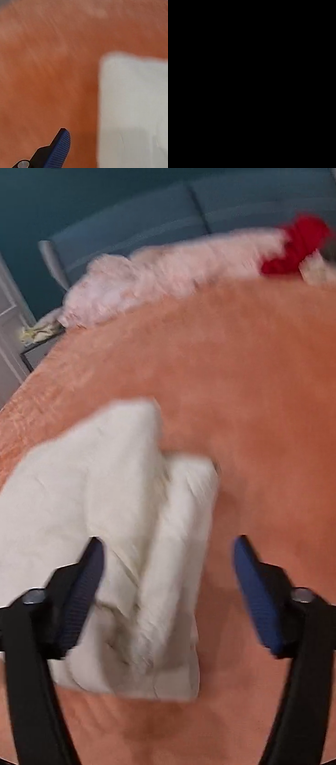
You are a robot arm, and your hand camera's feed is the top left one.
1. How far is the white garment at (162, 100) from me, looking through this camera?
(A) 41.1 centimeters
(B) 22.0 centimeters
B
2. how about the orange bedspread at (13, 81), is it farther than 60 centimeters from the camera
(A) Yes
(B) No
B
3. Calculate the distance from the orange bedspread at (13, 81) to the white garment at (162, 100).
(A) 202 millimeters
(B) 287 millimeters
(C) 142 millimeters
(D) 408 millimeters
B
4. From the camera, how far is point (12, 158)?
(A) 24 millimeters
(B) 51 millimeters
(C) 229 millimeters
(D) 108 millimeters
C
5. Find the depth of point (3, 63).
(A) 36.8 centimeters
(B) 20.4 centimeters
A
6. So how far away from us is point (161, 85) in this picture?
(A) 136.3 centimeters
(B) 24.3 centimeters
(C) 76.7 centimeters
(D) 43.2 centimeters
B
